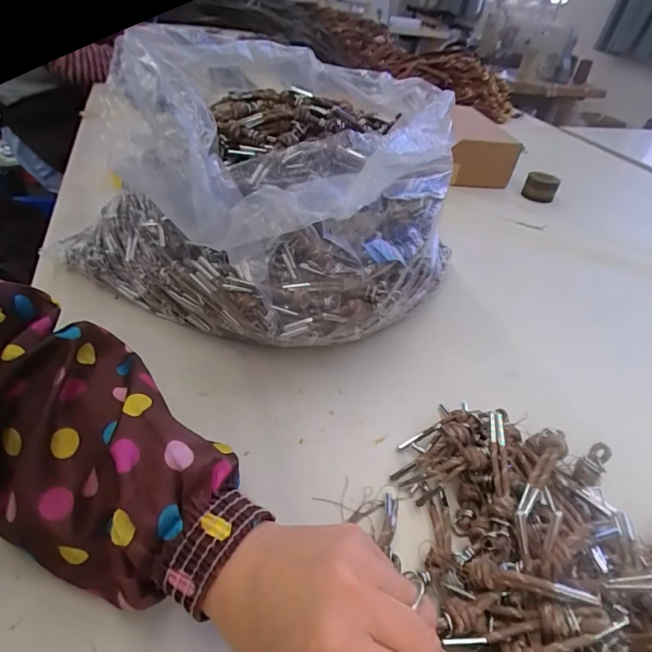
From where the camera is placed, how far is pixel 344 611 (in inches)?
6.65

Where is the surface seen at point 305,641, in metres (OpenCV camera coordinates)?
(-0.008, 0.120, 0.165)

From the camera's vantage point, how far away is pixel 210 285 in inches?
14.66

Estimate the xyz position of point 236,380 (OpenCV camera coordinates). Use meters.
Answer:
(-0.081, 0.049, 0.392)

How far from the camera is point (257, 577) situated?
20.0 centimetres

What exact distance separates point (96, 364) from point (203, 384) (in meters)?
0.101

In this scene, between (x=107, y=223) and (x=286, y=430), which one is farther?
(x=107, y=223)

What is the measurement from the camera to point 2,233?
1.235 meters

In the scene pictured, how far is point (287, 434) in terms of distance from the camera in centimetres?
35.4

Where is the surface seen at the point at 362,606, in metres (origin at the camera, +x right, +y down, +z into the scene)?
(0.015, 0.112, 0.173)

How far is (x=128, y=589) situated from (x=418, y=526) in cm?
18.7

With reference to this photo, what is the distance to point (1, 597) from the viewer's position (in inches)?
9.68

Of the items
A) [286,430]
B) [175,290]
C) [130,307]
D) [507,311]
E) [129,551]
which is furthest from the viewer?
[507,311]

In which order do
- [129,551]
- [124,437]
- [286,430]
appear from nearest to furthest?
1. [129,551]
2. [124,437]
3. [286,430]

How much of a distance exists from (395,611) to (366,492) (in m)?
0.139

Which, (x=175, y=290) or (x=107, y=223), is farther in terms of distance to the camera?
(x=107, y=223)

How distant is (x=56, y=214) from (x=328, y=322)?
42.3 cm

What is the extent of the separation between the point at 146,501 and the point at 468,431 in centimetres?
23.6

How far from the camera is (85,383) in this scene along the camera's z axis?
0.279 m

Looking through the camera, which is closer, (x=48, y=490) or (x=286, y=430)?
(x=48, y=490)

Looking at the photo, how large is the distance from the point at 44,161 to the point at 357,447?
1511mm

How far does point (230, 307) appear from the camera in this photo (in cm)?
36.4

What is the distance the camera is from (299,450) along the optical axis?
347mm
